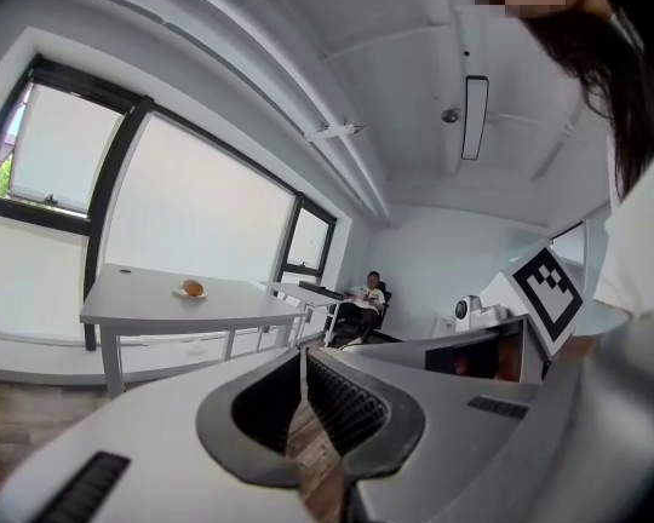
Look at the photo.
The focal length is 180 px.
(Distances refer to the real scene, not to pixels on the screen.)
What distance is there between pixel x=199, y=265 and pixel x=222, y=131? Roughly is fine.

107 cm

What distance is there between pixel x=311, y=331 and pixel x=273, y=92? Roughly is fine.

270 cm

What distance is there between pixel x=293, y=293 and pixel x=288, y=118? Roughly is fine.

139 cm

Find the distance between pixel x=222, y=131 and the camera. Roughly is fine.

100 cm

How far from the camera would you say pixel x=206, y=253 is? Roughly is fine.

132 cm

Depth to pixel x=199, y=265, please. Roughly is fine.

129 cm

